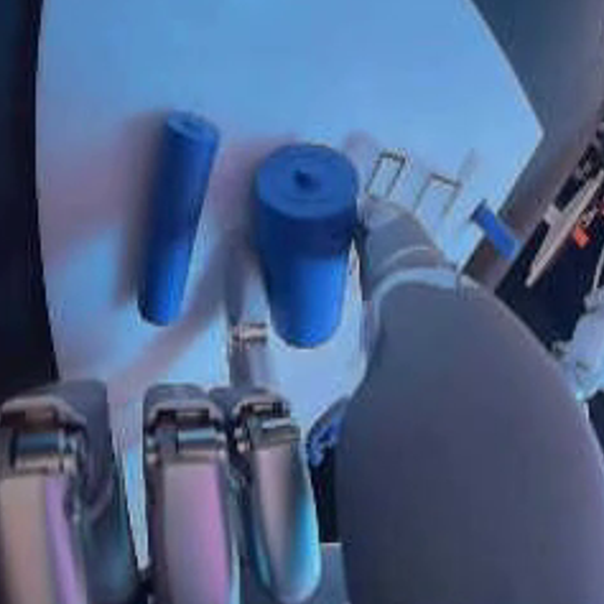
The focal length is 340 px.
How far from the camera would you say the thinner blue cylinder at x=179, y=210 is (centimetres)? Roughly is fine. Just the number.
8
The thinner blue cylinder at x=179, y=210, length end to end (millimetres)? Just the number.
50
